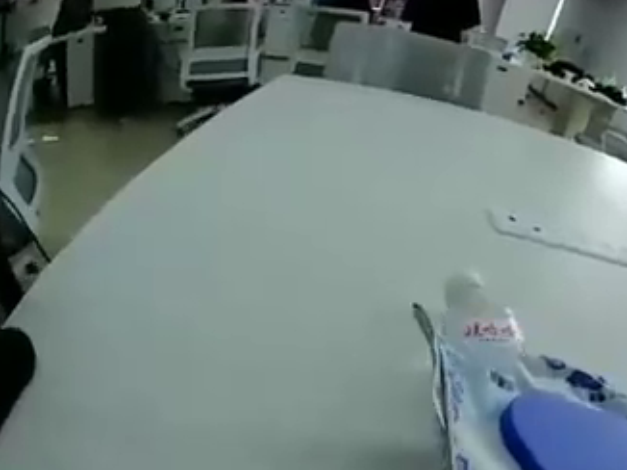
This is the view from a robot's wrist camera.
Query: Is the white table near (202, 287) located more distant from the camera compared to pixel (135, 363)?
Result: yes
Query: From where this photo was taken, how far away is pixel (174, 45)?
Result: 291.6 centimetres
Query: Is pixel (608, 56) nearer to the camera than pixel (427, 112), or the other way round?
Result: pixel (427, 112)
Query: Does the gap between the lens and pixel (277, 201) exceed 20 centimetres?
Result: yes
